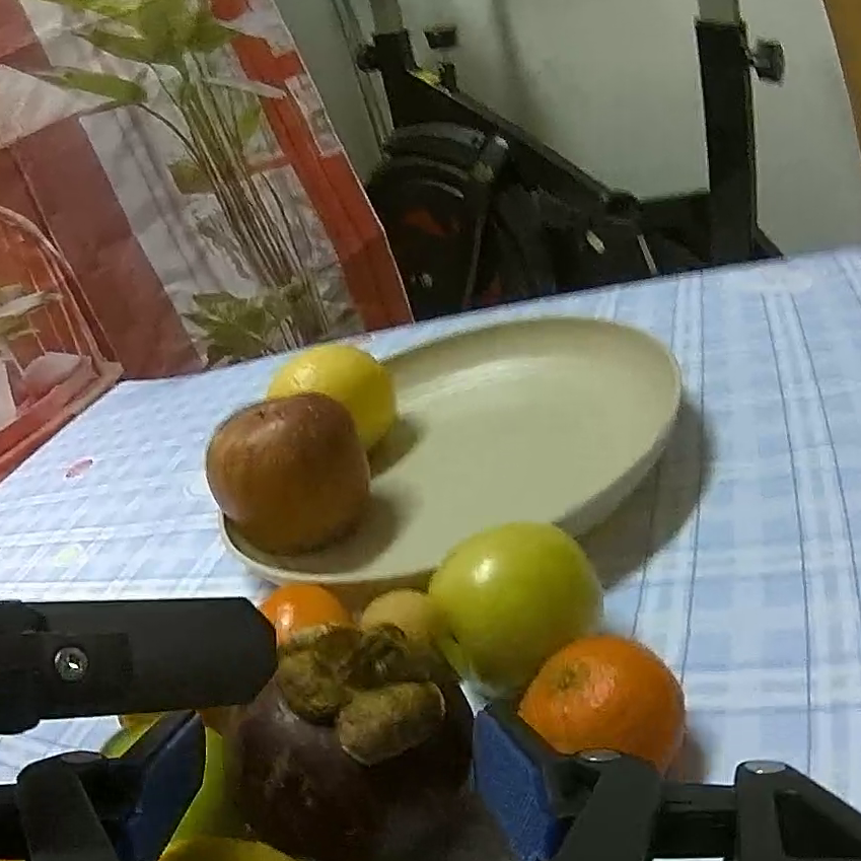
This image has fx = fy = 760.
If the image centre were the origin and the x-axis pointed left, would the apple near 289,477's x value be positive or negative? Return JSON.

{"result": "positive"}

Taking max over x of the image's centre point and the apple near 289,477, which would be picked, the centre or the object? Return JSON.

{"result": "the centre"}

